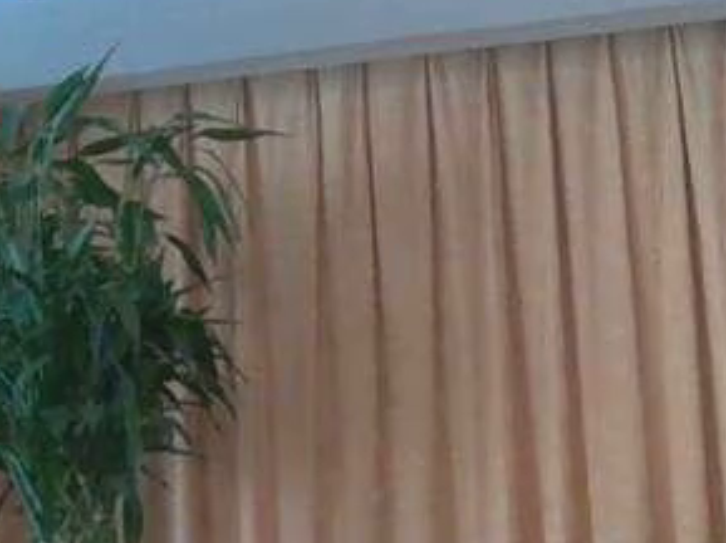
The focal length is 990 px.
Guess how far the surface at (697,157) is from the lens.
Answer: 2.67 m
Where along the depth axis is the surface at (697,524), counting from the camera?
Answer: 2.47 m
What is the distance between the camera and the surface at (8,463)?
Answer: 2.13 m
So how far away from us is the surface at (403,451) in this picture?
Answer: 2.69 m
Next, the distance between the surface at (8,463) and the surface at (232,486).
Answer: 0.77 m
From where this photo was taken, how far away is the surface at (694,400)?
Answer: 2.53 m
What is the direct line distance between the surface at (697,524) and the surface at (403,451)?
Answer: 0.80 m
the camera and the surface at (232,486) less than 5 m apart? Yes or no?
Answer: yes
